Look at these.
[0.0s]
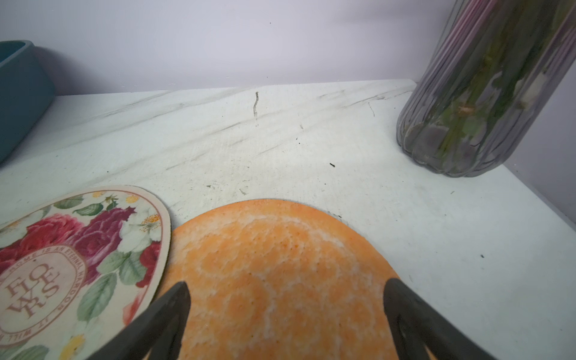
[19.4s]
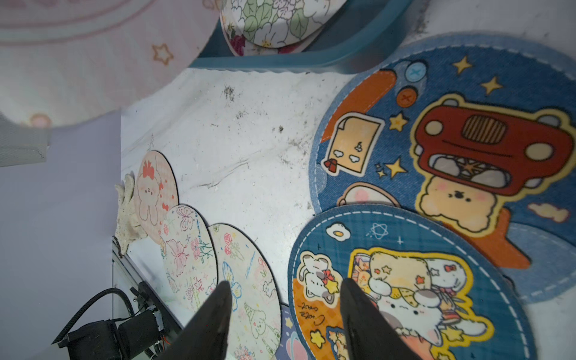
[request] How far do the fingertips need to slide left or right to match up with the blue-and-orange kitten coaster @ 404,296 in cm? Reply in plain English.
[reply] My estimate is 9.8 centimetres right.
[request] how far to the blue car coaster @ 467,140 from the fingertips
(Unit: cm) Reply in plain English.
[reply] My estimate: 15.0 centimetres.
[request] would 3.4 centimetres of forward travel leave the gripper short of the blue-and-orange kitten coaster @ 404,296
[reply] Yep
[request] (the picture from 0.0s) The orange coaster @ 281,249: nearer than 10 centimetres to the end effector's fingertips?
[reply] Yep
